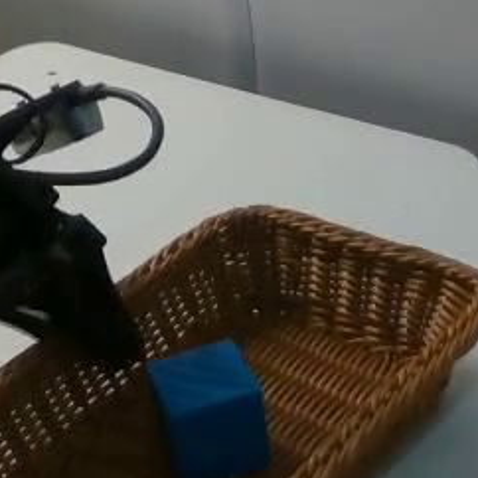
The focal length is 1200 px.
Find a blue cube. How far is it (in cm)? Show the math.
Pixel: (208, 392)
Edges: (195, 347), (230, 477)
Span in pixels = √((230 − 195)² + (477 − 347)²) = 135 px
Real span ≈ 7.1 cm
Depth = focal length × real span ÷ span in pixels = 1200 × 7.1 ÷ 135 = 63.1 cm
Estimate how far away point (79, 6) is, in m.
1.254
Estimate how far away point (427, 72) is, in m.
0.976
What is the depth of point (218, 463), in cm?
62.7
